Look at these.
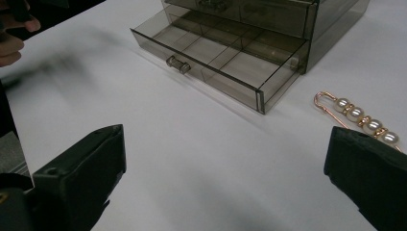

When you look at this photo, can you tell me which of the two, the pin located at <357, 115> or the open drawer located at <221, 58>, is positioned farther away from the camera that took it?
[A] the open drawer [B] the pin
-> A
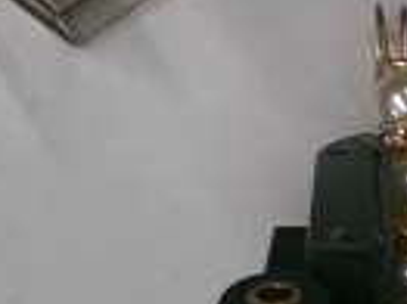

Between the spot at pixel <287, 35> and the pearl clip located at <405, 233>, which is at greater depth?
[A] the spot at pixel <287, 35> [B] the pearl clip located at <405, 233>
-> A
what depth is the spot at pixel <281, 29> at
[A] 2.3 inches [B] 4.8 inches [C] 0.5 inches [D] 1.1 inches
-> B
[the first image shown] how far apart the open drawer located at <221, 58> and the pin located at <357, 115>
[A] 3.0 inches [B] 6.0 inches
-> B
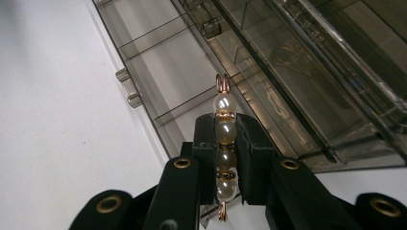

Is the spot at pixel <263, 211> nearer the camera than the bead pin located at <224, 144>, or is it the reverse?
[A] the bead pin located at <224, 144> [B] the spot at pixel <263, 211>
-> A
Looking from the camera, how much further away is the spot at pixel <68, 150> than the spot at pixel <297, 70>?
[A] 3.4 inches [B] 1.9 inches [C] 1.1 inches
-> A
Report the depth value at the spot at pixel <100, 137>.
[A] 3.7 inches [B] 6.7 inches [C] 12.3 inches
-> B
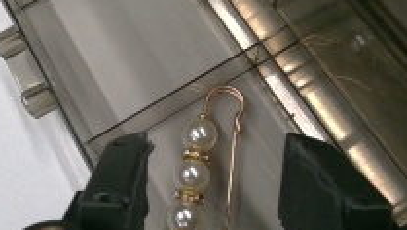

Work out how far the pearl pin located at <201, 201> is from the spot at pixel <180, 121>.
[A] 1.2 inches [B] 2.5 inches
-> A
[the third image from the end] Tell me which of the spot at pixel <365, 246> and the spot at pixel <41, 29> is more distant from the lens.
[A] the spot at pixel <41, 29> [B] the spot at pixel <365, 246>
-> A
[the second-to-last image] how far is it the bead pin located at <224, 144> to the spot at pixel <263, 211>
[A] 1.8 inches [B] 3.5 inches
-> B
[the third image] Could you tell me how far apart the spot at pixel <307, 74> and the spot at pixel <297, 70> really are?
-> 0.2 inches
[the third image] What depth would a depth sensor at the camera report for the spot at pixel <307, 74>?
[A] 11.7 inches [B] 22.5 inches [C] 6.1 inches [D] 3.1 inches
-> D
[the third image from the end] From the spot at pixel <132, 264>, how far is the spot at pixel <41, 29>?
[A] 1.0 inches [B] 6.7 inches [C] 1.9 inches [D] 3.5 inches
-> C
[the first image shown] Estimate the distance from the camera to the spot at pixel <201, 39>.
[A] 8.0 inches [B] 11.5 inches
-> B
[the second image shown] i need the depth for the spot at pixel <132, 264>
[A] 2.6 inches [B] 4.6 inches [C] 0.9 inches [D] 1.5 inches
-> B
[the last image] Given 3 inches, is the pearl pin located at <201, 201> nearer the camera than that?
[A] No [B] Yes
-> A
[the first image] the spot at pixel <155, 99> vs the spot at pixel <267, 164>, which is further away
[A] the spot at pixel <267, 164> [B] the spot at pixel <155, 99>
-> B
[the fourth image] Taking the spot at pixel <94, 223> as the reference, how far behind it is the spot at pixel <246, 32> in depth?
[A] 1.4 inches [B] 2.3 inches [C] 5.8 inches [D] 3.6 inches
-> D
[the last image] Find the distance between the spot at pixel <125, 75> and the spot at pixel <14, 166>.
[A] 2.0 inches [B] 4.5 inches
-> A
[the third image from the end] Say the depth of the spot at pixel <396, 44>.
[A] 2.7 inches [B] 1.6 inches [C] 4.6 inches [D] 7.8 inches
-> C
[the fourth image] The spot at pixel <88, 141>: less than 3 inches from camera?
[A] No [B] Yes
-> A
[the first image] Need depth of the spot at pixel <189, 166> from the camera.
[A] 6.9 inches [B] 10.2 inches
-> A
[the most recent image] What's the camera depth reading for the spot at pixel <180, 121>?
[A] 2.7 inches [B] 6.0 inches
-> B
